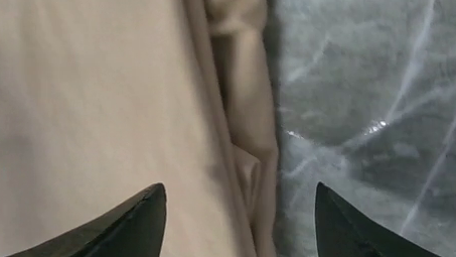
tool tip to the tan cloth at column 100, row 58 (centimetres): 9
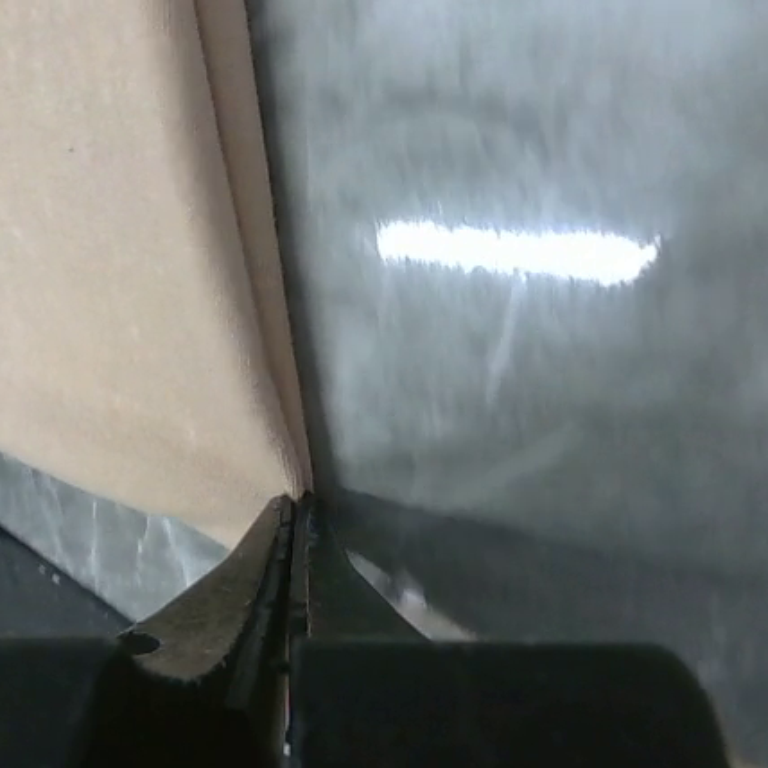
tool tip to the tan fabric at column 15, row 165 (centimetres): 11
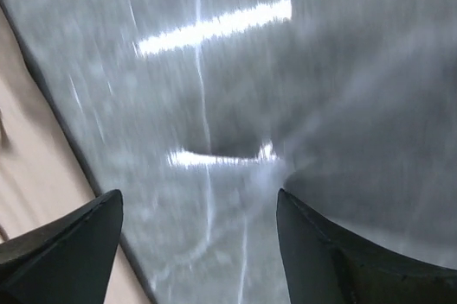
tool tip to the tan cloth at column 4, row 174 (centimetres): 17
